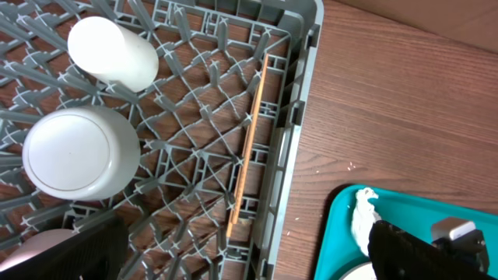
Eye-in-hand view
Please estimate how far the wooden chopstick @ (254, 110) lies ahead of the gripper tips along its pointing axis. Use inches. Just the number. 9.7
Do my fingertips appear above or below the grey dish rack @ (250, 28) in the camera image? below
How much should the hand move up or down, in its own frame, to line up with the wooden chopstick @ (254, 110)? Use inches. 1.5 down
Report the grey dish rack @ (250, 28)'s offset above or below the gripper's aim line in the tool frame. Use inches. 2.2 up
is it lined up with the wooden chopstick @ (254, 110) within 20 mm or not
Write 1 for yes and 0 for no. 0
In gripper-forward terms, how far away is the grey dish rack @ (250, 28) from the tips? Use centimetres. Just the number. 34.7
